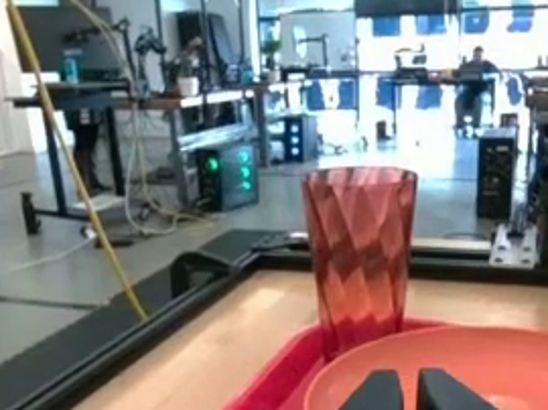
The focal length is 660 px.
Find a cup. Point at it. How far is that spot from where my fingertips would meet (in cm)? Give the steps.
Where the fingertips would meet: at (415, 406), depth ≈ 11.0 cm
Cup: at (360, 199), depth ≈ 48.2 cm
Ahead = object depth - fingertip depth = 48.2 - 11.0 = 37.2 cm
Right of the fingertips ≈ -0.6 cm
Down from the fingertips ≈ -8.6 cm
Total distance = √(ahead² + right² + down²) = √(37.2² + (-0.6)² + (-8.6)²) = 38.2 cm
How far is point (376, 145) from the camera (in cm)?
476.4
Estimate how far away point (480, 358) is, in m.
0.507
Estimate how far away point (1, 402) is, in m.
2.046
